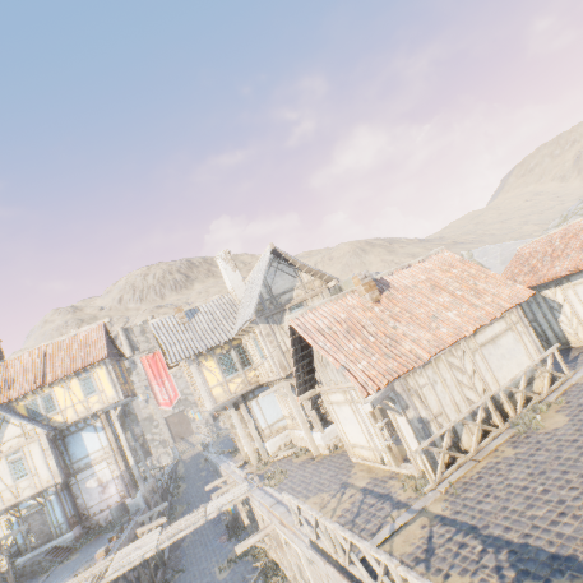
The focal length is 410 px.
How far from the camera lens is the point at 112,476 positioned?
28.3 metres

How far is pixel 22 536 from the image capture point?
26466 mm

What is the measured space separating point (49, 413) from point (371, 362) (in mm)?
24708

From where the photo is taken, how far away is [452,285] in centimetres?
1486

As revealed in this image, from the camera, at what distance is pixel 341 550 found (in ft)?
31.2

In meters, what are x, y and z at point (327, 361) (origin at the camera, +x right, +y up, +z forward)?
(1.34, -2.52, 14.84)

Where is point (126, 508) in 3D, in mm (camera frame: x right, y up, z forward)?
(-10199, -13562, 27147)

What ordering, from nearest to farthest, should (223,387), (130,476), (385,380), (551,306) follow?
1. (385,380)
2. (551,306)
3. (223,387)
4. (130,476)

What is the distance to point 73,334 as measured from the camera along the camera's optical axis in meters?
31.0

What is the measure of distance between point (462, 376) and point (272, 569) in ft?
41.9

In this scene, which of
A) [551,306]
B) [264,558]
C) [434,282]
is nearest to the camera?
[434,282]

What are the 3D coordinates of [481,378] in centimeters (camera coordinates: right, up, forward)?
(595, -270, 1248)

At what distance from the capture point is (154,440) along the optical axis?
60668mm

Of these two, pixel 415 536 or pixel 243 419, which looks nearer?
pixel 415 536

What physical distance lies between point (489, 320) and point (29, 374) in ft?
95.5

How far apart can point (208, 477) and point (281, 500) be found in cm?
2237

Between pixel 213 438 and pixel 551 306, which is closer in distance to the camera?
pixel 551 306

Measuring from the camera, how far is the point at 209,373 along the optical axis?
2292 centimetres

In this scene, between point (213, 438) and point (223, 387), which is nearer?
point (223, 387)

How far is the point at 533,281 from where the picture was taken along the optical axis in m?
15.6

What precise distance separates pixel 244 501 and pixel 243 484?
2381 millimetres

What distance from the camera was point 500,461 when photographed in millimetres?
10565

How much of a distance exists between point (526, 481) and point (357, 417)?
20.2 feet
